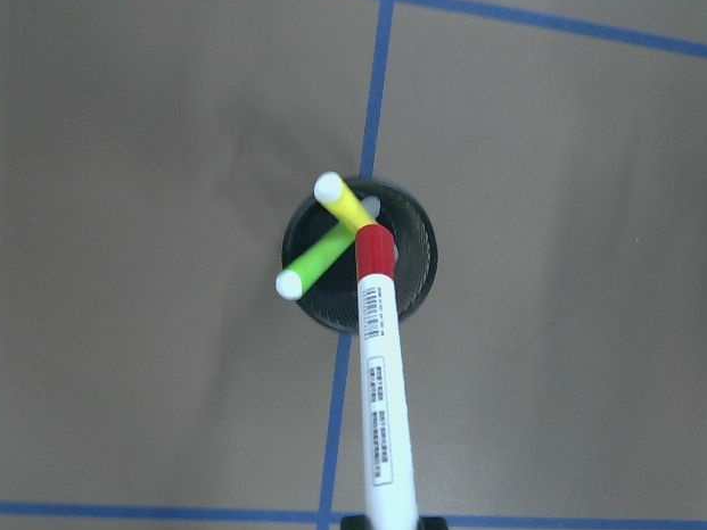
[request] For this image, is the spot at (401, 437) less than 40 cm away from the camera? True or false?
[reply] True.
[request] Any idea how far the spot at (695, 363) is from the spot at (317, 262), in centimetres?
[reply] The Euclidean distance from the spot at (695, 363) to the spot at (317, 262) measures 35.5 cm.
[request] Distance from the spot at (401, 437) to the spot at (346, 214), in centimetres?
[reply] Going straight from the spot at (346, 214) to the spot at (401, 437) covers 14.4 cm.
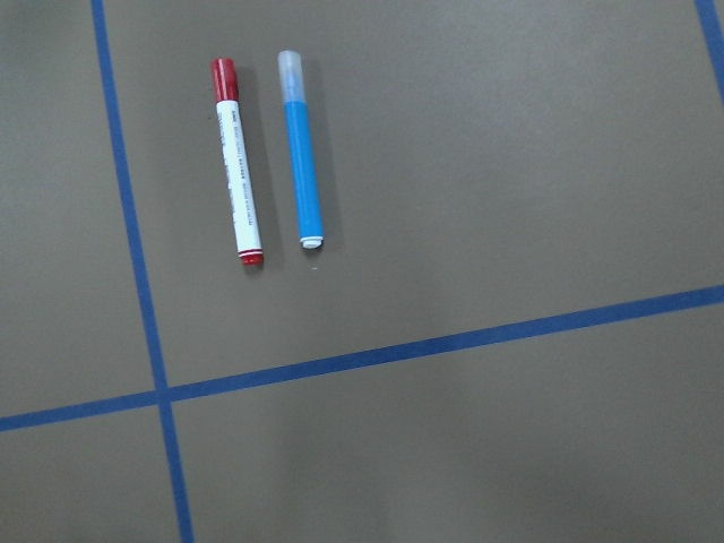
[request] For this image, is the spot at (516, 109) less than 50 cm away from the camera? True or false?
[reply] True.
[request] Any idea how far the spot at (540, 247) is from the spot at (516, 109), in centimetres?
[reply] The Euclidean distance from the spot at (540, 247) to the spot at (516, 109) measures 8.9 cm.
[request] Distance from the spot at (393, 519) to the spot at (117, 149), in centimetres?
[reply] Going straight from the spot at (117, 149) to the spot at (393, 519) covers 32.3 cm.
